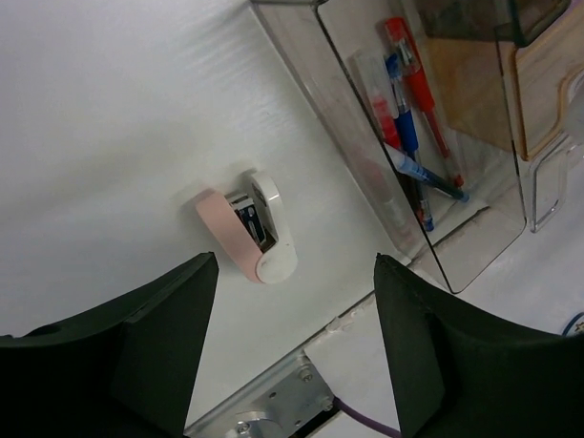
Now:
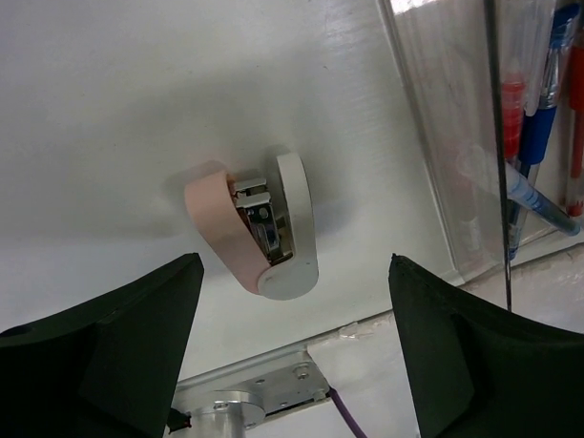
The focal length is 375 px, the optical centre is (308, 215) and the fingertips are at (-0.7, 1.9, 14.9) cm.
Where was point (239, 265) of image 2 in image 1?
[242, 257]
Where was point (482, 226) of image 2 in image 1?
[400, 204]
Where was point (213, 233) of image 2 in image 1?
[221, 231]
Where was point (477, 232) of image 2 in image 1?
[398, 209]
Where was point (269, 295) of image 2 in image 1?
[267, 279]
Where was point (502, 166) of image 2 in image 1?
[385, 151]
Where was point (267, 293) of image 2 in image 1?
[265, 277]
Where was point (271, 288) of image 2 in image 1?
[267, 272]
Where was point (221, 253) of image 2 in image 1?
[228, 247]
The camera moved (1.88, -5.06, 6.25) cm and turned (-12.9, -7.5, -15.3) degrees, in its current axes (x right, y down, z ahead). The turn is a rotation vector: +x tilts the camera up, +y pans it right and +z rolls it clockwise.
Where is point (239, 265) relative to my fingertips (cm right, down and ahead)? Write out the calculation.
In image 1: (242, 257)
Lens distortion: small
Corrected for the turn = (242, 257) rotated by (12.9, 7.5, 15.3) degrees = (294, 161)
Parallax in y = 161 - 265 = -104 px
Pixels from centre = 161 - 215 = -54 px
Depth = (focal length * move down - pixels from centre * move ahead) / parallax = (375 * (-5.06) - (-54) * 6.25) / (-104) = (-1897.5 - (-337.5)) / (-104) = -1560 / (-104) = 15.0 cm
Right of the camera = (x - centre x) * depth / focal length = (239 - 308) * 15.0 / 375 = -2.8 cm
Down from the camera = (y - centre y) * depth / focal length = (265 - 215) * 15.0 / 375 = 2.0 cm
From the fingertips = (right, down, depth) - fingertips = (-2.8, 2.0, 15.0) - (-0.7, 1.9, 14.9) = (-2.1, 0.1, 0.1) cm
Between the fingers? maybe
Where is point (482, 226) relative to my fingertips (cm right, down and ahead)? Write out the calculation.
In image 1: (400, 204)
Lens distortion: small
Corrected for the turn = (400, 204) rotated by (12.9, 7.5, 15.3) degrees = (468, 150)
Parallax in y = 150 - 226 = -76 px
Pixels from centre = 150 - 215 = -65 px
Depth = (focal length * move down - pixels from centre * move ahead) / parallax = (375 * (-5.06) - (-65) * 6.25) / (-76) = (-1897.5 - (-406.25)) / (-76) = -1491.25 / (-76) = 19.6 cm
Right of the camera = (x - centre x) * depth / focal length = (482 - 308) * 19.6 / 375 = 9.1 cm
Down from the camera = (y - centre y) * depth / focal length = (226 - 215) * 19.6 / 375 = 0.6 cm
From the fingertips = (right, down, depth) - fingertips = (9.1, 0.6, 19.6) - (-0.7, 1.9, 14.9) = (9.8, -1.3, 4.7) cm
Between the fingers? no
